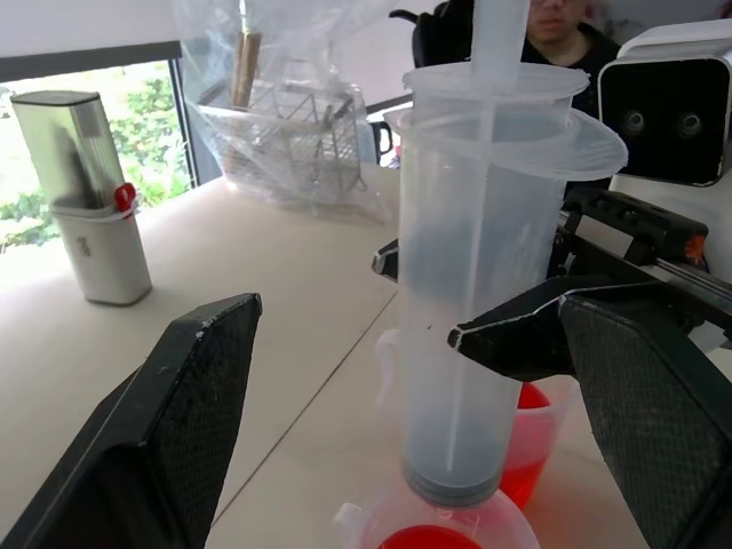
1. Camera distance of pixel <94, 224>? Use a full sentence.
Pixel <94, 224> lies at roughly 15.2 inches from the camera.
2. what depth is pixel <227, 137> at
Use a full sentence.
Pixel <227, 137> sits 22.2 inches from the camera.
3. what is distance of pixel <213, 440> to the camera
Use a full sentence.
Seen from the camera, pixel <213, 440> lies at a depth of 2.9 inches.
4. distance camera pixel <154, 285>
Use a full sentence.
Along the camera's viewing axis, pixel <154, 285> is 18.1 inches out.
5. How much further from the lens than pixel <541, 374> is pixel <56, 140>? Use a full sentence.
How much farther pixel <56, 140> is than pixel <541, 374> from the camera: 9.6 inches.
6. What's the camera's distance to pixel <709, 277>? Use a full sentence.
The camera is separated from pixel <709, 277> by 4.8 inches.
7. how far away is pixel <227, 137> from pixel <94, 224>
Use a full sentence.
The straight-line distance between pixel <94, 224> and pixel <227, 137> is 9.0 inches.
